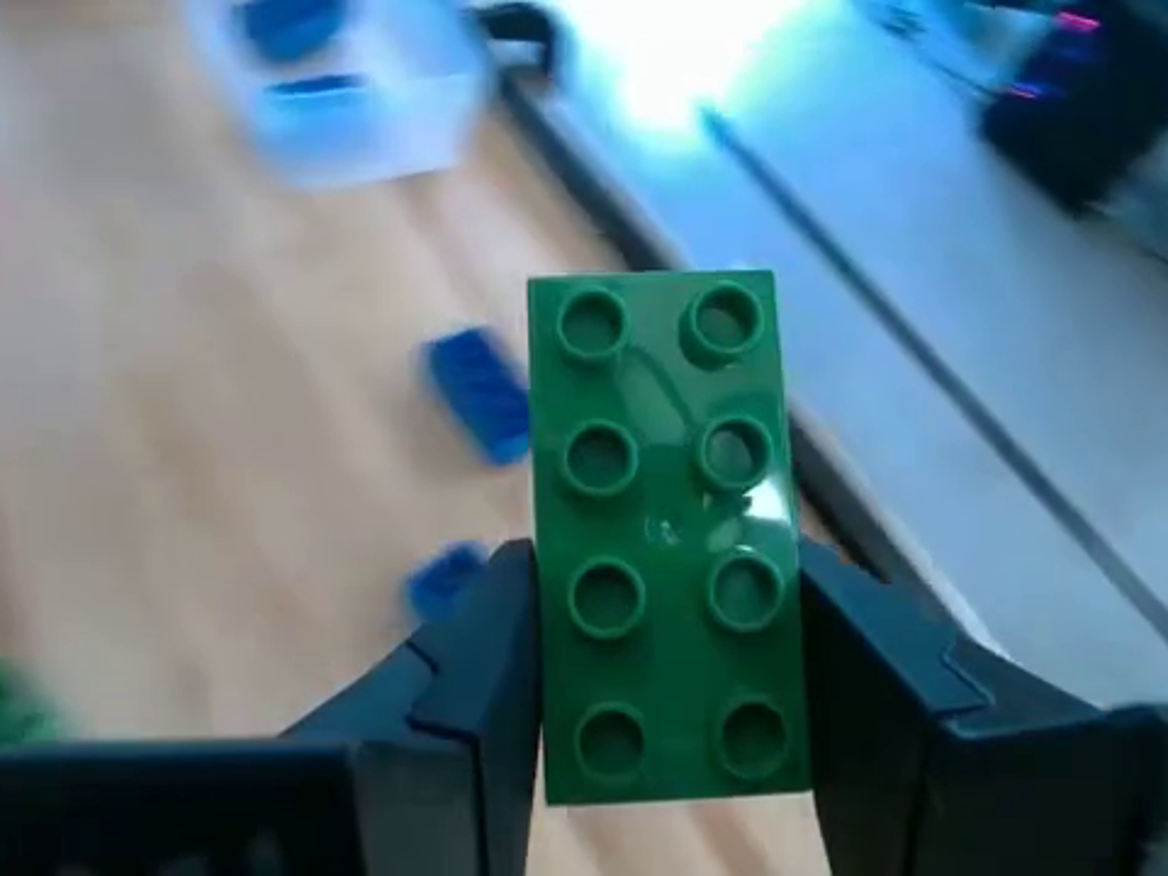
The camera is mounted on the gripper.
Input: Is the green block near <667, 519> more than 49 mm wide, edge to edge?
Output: no
